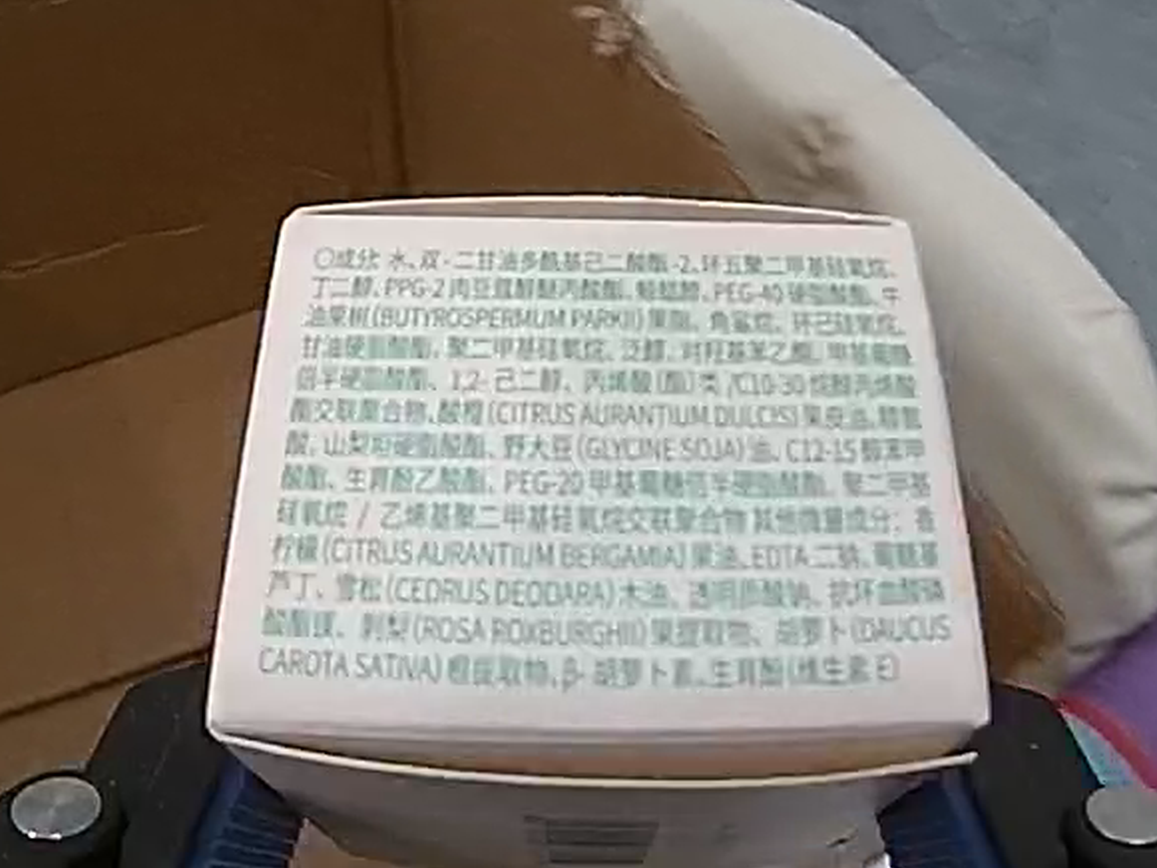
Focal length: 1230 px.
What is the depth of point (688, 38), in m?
0.421
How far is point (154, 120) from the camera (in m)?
0.389
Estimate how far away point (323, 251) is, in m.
0.095
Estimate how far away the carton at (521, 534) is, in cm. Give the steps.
Physical span: about 5.3 cm
Edges: (232, 506), (973, 578)
Apparent span = sqrt((973 - 232)^2 + (578 - 506)^2) = 744 px
Distance from the camera = focal length * physical span / apparent span = 1230 * 5.3 / 744 = 8.8 cm
